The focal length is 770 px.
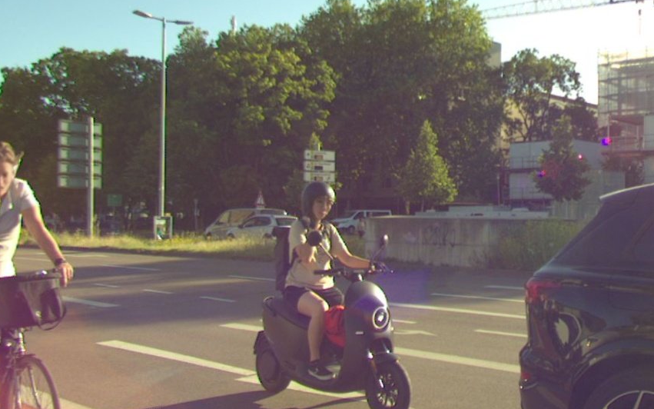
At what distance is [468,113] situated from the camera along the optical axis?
255 feet

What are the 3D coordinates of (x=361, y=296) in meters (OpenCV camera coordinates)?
(0.25, 0.63, 5.41)

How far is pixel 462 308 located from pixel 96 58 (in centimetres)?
7414

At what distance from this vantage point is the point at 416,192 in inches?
1633

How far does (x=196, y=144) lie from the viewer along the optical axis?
63.5m

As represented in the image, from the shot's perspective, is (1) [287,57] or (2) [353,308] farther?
(1) [287,57]

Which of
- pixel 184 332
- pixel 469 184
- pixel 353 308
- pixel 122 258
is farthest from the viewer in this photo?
pixel 469 184

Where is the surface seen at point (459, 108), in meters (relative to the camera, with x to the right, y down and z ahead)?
(13.68, -9.67, 78.20)

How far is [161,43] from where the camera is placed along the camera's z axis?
30670mm

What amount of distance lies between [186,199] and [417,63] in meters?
26.5

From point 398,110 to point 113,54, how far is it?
29668 mm

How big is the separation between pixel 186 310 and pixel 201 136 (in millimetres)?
50178

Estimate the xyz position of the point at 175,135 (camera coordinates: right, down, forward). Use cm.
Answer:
(-1145, -516, 6218)

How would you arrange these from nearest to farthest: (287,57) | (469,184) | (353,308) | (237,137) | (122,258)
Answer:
1. (353,308)
2. (122,258)
3. (237,137)
4. (287,57)
5. (469,184)

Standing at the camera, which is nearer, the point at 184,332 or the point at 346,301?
the point at 346,301

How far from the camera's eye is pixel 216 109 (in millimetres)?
66000

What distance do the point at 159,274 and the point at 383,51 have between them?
63.0m

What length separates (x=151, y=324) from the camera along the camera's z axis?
10.8m

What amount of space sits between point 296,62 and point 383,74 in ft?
47.7

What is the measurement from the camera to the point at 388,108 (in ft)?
243

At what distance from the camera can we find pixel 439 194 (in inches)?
1579

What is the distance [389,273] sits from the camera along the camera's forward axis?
5.73 meters

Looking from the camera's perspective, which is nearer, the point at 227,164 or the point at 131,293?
the point at 131,293
